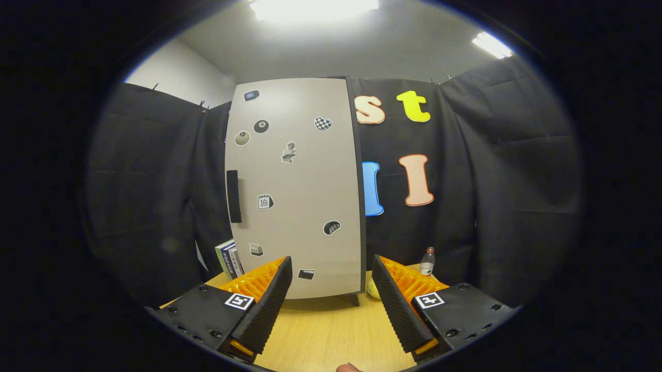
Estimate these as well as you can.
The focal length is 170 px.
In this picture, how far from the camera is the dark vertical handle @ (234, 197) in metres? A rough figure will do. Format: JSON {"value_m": 0.30}
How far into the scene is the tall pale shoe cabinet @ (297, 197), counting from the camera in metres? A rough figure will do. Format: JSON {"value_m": 0.33}
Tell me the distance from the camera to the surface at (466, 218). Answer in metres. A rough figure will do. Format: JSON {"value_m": 0.67}
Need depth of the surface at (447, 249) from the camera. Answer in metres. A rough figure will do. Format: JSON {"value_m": 0.72}
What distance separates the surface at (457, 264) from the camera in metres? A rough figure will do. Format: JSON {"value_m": 0.68}
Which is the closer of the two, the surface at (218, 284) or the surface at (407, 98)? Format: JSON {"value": "surface at (218, 284)"}
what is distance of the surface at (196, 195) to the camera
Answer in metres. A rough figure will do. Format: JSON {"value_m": 0.82}
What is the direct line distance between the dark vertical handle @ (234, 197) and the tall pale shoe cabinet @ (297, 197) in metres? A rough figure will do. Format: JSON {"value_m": 0.13}
